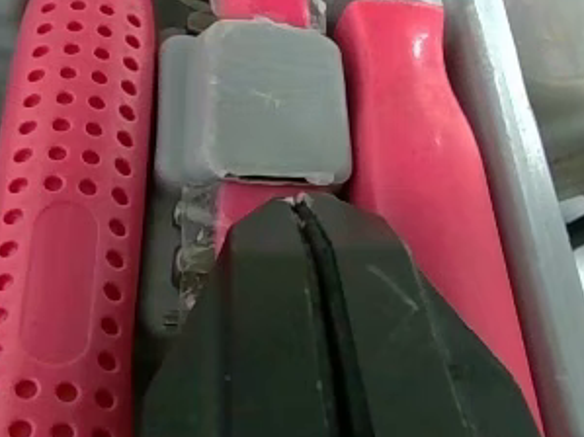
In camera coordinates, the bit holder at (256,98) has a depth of 10.9 centimeters.
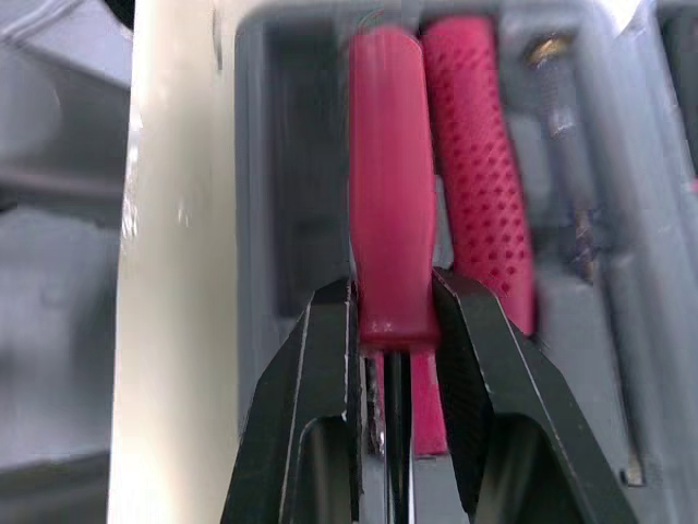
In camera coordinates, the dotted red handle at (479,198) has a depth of 11.8 centimeters.
